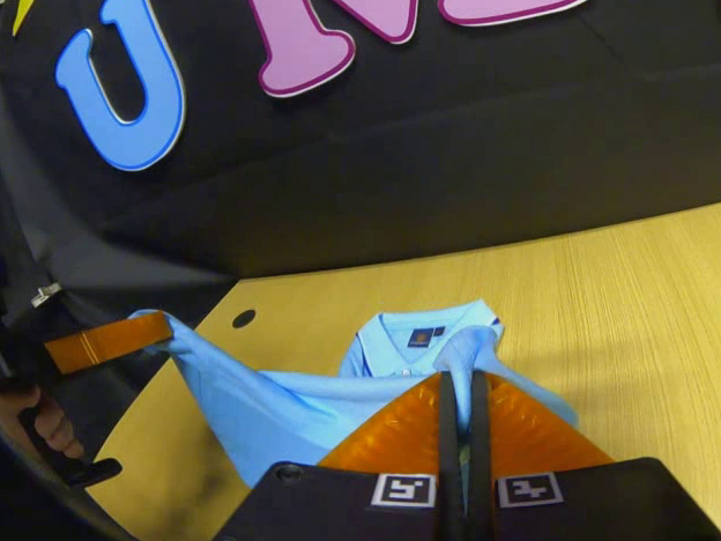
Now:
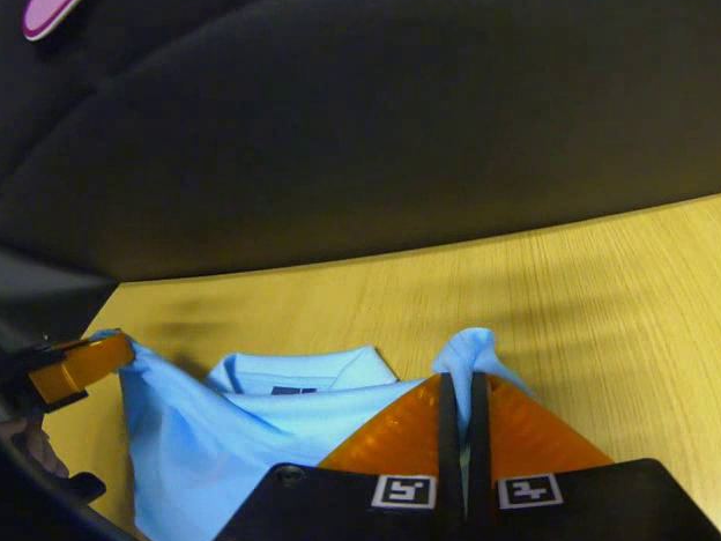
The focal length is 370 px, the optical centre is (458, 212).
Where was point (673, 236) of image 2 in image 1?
[655, 234]
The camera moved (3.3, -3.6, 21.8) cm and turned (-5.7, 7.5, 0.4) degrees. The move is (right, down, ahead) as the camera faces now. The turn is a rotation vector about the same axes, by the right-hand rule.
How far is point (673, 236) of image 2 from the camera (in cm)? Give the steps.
Match in image 1: (655, 234)
Lens distortion: too large to triangulate
Estimated depth ~ 25.6 cm
